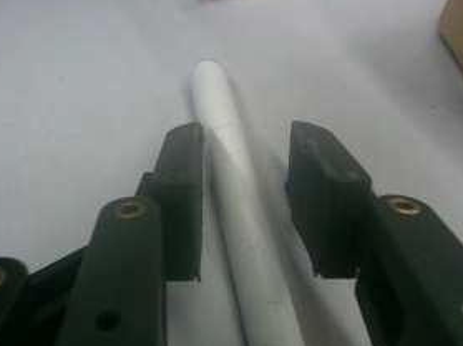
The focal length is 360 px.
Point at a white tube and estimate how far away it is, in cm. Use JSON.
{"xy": [272, 333], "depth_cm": 8.4}
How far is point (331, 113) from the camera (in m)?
0.122
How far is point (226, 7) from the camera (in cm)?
14.6
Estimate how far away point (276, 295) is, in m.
0.088
